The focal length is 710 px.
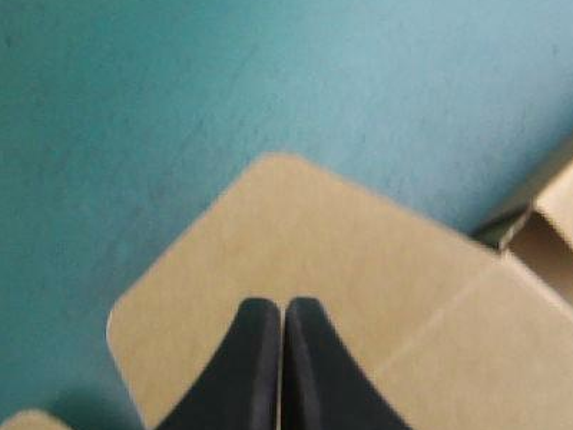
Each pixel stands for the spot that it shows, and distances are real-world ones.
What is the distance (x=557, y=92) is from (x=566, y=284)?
102 mm

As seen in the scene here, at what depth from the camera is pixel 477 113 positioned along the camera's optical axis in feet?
1.24

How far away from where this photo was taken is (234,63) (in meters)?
0.38

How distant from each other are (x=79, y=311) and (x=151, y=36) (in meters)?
0.15

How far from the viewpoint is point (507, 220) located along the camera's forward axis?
33.6cm

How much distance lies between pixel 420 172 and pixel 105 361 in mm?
187

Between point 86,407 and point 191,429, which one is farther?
point 86,407

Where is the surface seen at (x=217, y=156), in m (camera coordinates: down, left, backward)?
(-0.031, 0.037, -0.373)

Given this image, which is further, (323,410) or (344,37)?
(344,37)

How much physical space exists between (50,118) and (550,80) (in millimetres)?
269

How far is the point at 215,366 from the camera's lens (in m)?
0.10

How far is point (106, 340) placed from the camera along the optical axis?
0.36 metres

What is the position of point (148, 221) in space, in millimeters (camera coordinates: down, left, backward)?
(3, 72, -367)

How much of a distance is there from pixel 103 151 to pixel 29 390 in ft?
0.41

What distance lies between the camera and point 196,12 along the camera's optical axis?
385mm

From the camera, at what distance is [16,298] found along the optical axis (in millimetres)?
362

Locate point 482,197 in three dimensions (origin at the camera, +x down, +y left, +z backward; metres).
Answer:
(-0.010, -0.102, -0.371)

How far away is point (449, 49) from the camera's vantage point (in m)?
0.38

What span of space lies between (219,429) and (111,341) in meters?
0.30

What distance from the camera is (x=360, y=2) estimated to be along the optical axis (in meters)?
0.39

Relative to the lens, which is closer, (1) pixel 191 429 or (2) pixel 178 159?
(1) pixel 191 429
